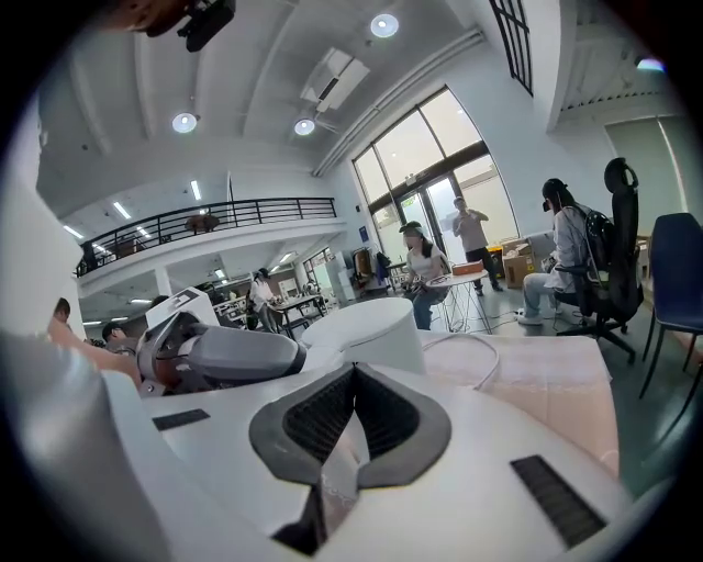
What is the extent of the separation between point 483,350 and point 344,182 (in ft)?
18.580

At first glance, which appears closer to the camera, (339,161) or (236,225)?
(236,225)

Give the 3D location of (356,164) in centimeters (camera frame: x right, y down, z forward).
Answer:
(7.8, -372.5, 465.9)

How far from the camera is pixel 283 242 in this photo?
490.3cm

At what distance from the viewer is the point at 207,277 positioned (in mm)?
4550

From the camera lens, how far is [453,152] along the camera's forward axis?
2780 millimetres

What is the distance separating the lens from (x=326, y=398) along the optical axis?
0.296 ft

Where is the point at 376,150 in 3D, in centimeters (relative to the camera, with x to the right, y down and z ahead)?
(64.0, -373.6, 403.8)

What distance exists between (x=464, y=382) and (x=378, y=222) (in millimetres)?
4877

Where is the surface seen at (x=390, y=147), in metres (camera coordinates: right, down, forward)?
(0.993, -3.621, 3.746)

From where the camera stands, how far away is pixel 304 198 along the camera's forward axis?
15.776 feet

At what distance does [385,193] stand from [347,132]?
2054mm

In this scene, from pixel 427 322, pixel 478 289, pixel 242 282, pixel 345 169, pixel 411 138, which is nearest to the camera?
pixel 427 322

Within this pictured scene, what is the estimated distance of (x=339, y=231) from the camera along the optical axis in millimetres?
5358

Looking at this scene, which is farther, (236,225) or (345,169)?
(345,169)

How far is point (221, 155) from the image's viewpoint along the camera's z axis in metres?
3.342

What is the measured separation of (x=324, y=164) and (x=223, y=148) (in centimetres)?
320.6

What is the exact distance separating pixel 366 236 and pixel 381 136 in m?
2.987

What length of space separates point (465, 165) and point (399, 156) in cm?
171.9

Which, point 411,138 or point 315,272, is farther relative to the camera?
point 315,272

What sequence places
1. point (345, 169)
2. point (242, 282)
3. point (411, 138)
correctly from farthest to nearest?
point (242, 282)
point (345, 169)
point (411, 138)

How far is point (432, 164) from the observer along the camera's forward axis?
10.458 feet

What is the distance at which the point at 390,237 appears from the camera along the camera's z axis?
15.064 feet
